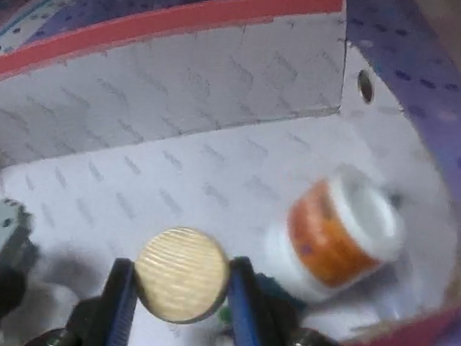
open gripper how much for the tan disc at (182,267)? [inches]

1.1 in

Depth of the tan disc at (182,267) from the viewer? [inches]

4.4 in

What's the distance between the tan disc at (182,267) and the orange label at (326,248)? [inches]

1.9 in

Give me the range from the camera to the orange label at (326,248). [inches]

4.6 in

